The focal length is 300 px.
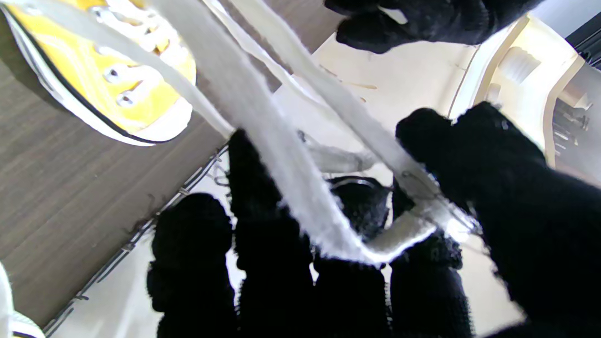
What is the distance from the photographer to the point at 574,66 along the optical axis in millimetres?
768

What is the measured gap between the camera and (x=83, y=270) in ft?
1.143

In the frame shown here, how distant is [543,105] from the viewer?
0.724 m

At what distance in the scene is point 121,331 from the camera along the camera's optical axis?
1.146 ft

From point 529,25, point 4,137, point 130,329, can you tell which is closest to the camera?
point 4,137

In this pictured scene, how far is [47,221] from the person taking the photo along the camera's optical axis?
24.9 cm

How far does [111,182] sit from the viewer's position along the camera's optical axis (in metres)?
0.297

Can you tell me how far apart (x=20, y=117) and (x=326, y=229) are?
0.620ft

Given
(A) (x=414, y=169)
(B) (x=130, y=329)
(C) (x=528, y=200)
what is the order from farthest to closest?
(B) (x=130, y=329)
(A) (x=414, y=169)
(C) (x=528, y=200)

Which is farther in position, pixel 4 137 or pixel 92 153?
pixel 92 153

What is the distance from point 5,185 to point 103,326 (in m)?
0.236

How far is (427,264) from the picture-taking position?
0.341 ft

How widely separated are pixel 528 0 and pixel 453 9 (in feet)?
0.115

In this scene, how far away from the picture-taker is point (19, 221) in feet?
0.729

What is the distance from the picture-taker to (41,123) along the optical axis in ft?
0.621

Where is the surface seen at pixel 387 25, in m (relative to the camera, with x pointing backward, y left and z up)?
(-0.161, -0.047, 0.077)

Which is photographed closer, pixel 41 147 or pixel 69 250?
pixel 41 147

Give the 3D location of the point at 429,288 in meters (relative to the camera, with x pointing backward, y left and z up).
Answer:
(-0.103, -0.046, -0.042)

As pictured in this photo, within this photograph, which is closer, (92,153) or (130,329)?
(92,153)

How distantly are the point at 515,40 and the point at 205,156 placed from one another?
84.7 cm

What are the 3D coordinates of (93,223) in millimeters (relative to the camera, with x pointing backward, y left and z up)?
(-313, 207, -55)

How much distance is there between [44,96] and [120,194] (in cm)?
16.5

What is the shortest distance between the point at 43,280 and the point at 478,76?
2.892 feet
